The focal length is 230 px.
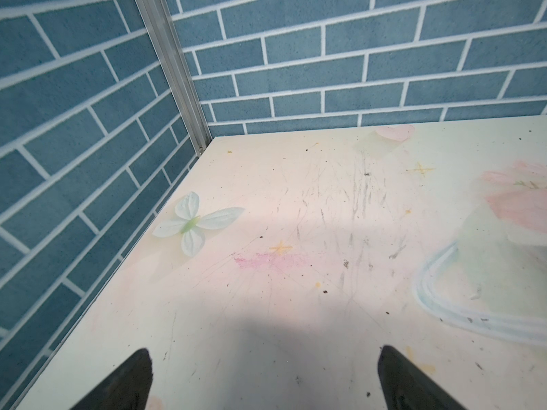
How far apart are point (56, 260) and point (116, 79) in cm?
23.7

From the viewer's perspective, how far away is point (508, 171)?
0.27 metres

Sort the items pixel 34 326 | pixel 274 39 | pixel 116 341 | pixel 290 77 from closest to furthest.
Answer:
pixel 116 341 < pixel 34 326 < pixel 274 39 < pixel 290 77

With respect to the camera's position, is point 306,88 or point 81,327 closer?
point 81,327

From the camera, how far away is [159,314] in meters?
0.20

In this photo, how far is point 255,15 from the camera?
14.59 inches

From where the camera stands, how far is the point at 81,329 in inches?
8.06

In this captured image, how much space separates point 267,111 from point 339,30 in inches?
6.37

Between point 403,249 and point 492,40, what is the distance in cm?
31.3

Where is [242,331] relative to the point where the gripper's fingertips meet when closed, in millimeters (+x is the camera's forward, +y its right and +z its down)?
(94, -21, 41)

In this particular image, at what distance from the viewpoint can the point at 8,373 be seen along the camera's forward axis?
0.653ft

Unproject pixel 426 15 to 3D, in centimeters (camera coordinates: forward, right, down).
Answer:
(33.4, 19.9, -23.0)

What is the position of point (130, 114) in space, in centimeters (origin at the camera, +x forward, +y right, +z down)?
(34.8, -21.7, -12.6)

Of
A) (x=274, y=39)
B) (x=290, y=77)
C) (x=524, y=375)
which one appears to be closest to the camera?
(x=524, y=375)

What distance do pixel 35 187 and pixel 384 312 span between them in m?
0.35

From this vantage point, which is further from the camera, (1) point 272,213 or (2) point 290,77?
(2) point 290,77

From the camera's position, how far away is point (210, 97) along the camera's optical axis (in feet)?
1.53

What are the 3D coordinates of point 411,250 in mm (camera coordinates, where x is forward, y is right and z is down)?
(217, 127, 41)

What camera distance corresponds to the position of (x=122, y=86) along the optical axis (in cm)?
33.5

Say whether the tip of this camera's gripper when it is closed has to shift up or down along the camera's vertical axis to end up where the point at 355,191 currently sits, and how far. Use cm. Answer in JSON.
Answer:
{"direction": "up", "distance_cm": 7.1}

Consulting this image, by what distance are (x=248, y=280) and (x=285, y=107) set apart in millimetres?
333

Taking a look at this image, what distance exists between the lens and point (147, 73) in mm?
383

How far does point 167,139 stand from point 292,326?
1.260ft

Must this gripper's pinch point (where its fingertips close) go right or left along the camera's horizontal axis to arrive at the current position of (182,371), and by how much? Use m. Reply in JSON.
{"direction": "left", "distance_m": 0.066}

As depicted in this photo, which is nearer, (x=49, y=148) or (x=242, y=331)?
(x=242, y=331)

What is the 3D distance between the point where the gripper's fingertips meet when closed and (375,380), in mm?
107

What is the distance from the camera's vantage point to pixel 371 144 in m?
0.36
